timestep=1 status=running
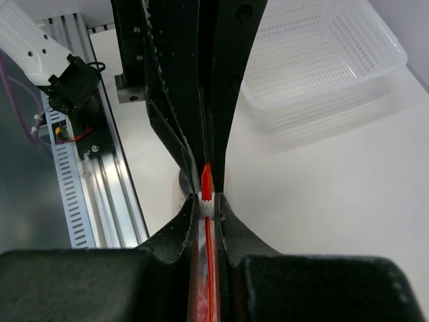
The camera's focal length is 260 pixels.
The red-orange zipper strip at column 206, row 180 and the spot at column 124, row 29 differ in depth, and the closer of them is the spot at column 124, row 29.
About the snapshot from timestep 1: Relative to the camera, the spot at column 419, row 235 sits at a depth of 49.6 centimetres.
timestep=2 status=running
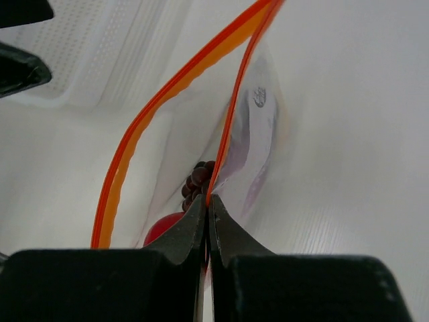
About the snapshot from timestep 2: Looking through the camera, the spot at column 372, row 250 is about 34.7 centimetres away.
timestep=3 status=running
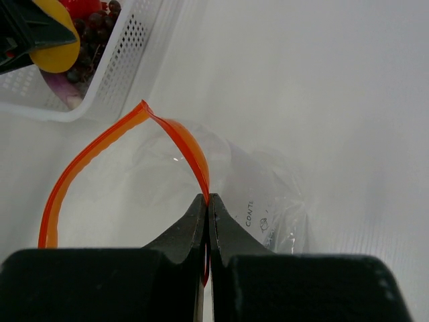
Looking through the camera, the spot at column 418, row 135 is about 31.4 centimetres away.
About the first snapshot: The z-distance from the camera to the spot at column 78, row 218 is 47.9 centimetres.
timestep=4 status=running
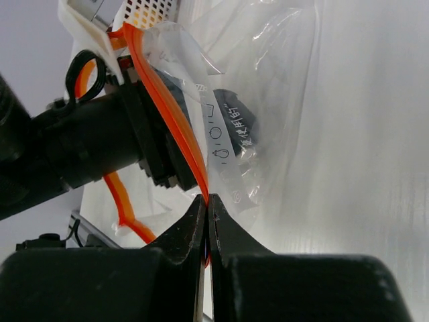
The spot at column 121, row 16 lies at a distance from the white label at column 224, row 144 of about 27.0 centimetres.
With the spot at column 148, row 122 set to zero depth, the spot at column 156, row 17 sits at 22.3 centimetres.
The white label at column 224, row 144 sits 19.8 centimetres from the camera.
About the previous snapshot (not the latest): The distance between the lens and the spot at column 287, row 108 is 36.9 centimetres.
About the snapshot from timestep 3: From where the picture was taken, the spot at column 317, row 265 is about 3.3 centimetres away.
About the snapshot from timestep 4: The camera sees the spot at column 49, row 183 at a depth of 17.0 centimetres.
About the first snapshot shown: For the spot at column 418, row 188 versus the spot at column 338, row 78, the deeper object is the spot at column 338, row 78.
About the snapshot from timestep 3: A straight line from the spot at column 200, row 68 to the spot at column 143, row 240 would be 28.1 centimetres long.
